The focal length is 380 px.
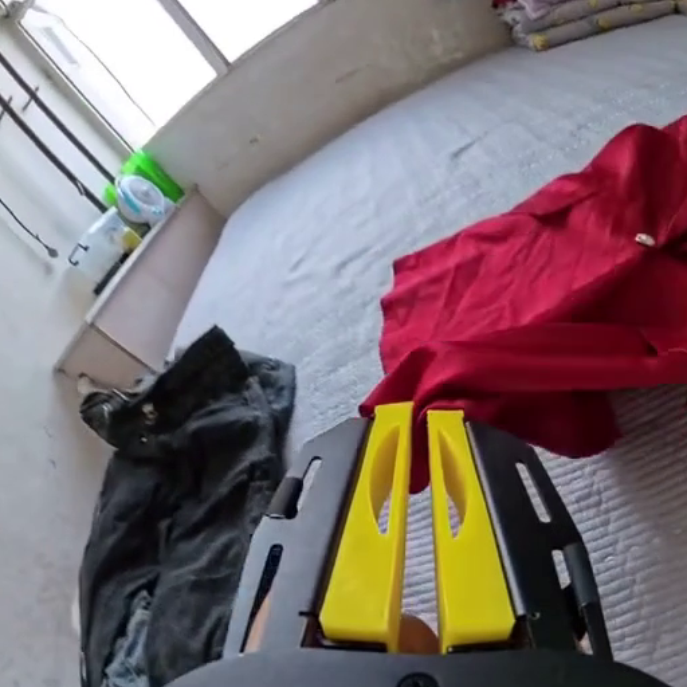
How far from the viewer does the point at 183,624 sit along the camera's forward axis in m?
0.336

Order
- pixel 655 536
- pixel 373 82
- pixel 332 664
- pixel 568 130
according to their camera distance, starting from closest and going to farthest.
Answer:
1. pixel 332 664
2. pixel 655 536
3. pixel 568 130
4. pixel 373 82

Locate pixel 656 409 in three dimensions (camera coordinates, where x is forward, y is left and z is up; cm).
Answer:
(23.8, -25.6, -4.9)

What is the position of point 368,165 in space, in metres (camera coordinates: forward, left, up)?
(1.132, -0.058, 0.555)

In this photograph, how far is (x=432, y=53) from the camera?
151.3cm

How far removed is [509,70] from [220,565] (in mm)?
1609

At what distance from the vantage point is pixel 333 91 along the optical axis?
5.487 feet

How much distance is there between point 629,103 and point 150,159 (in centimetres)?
216.1

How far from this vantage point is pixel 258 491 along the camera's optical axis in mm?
442

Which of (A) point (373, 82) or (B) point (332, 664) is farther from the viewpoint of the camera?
(A) point (373, 82)

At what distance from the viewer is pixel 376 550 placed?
71 millimetres

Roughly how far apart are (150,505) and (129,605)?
15.2 cm

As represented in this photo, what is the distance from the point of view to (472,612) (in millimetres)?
54

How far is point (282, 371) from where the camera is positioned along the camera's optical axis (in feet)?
2.019

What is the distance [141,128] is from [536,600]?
2.734 meters

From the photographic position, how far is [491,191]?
616mm

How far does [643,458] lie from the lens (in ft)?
0.735

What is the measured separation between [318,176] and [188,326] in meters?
0.721

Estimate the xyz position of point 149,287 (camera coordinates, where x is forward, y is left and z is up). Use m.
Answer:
(1.439, 0.774, 0.232)

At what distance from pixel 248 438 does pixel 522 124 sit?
85.7 cm

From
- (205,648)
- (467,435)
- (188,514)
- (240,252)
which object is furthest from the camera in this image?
(240,252)

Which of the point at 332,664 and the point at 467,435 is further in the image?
the point at 467,435

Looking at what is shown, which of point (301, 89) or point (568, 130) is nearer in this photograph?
point (568, 130)
